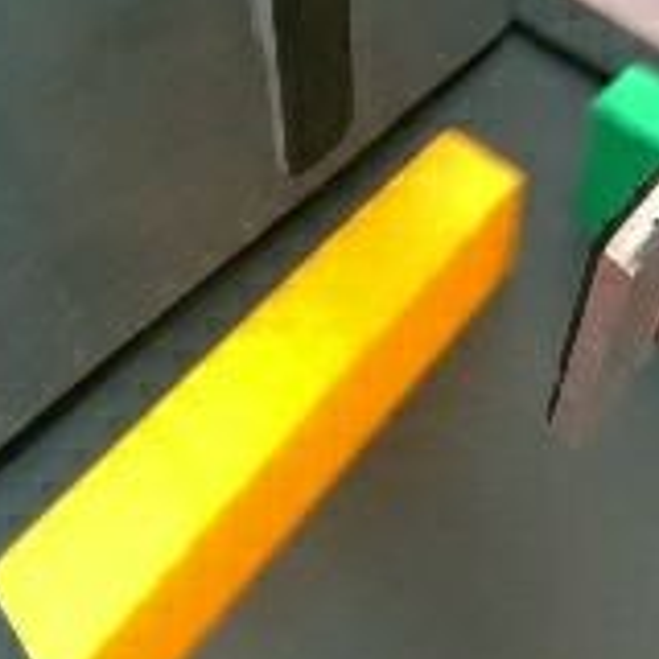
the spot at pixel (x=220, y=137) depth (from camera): 0.278 m.
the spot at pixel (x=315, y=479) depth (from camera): 0.216 m.
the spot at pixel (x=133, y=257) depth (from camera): 0.260 m.
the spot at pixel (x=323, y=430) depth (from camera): 0.209 m.
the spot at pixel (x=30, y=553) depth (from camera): 0.182 m.
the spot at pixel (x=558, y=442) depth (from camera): 0.225 m.
